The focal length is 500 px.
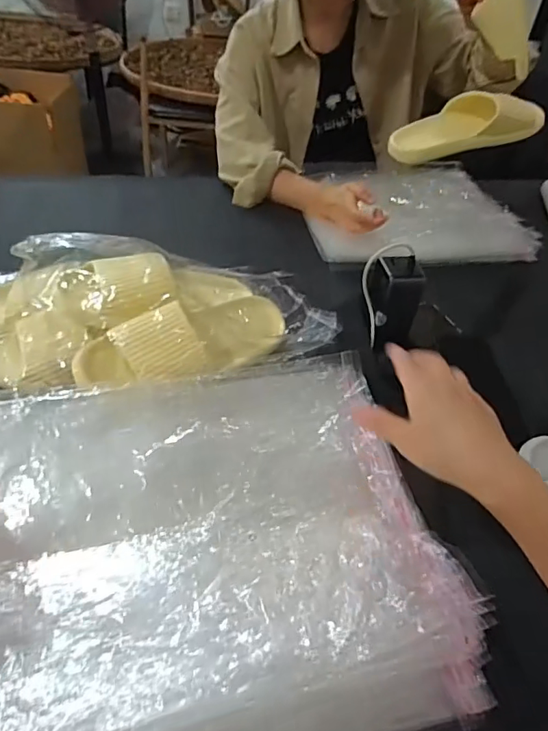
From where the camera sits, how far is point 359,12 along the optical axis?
1.037 m

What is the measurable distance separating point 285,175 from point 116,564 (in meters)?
0.770

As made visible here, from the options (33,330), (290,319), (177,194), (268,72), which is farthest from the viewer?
(268,72)

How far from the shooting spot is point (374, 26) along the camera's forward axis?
3.432 feet

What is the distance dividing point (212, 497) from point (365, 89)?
3.448 ft

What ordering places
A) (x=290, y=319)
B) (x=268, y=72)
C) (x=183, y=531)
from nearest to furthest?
(x=183, y=531), (x=290, y=319), (x=268, y=72)

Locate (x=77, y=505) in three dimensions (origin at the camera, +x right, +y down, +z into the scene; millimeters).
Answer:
(-169, 120, 433)

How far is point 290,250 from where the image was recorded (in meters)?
0.999

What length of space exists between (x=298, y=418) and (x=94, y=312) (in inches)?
10.23

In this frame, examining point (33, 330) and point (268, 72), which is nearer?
point (33, 330)

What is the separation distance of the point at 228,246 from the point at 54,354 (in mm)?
509

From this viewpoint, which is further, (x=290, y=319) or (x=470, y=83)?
(x=470, y=83)

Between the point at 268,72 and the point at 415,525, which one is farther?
the point at 268,72

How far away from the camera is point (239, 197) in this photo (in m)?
0.962

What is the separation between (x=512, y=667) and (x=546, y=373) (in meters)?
0.751

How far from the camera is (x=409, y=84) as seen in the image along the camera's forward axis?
3.671ft

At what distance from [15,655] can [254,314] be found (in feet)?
1.392

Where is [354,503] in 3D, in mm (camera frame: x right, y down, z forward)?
(77, 131, 471)

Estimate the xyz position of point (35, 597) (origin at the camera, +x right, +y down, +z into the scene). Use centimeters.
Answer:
(-17.9, 17.4, 37.9)

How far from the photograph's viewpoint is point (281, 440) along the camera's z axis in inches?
19.01

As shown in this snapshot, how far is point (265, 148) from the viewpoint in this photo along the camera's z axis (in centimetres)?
98.4

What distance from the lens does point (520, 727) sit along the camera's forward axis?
1.026 meters

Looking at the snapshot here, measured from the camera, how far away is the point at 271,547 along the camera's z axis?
415 millimetres
